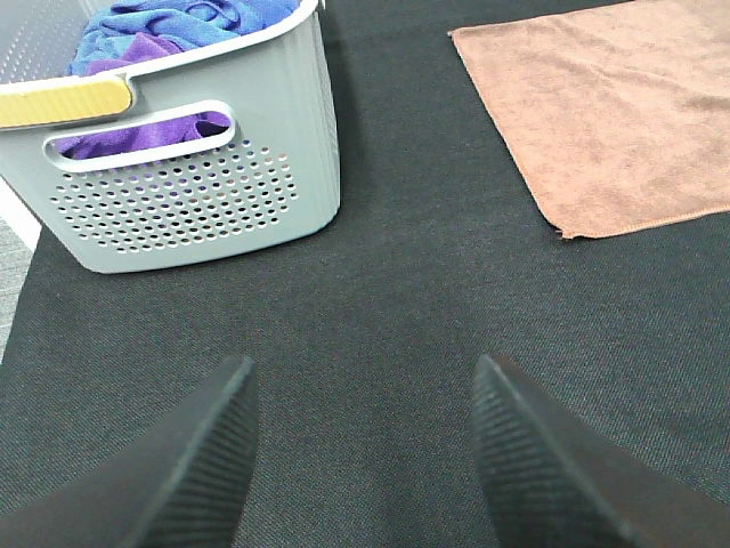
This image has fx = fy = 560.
depth gap the surface at (540, 259) vs the surface at (241, 111): 8cm
depth gap the surface at (651, 250) vs the surface at (123, 473): 36cm
depth of the surface at (445, 361): 39cm
the surface at (619, 341) z distance from camera: 39cm
the surface at (308, 504) z distance from camera: 34cm
true distance the surface at (241, 111) to the surface at (619, 341): 30cm
point-to-point distance the surface at (651, 250)–the surface at (308, 504): 31cm
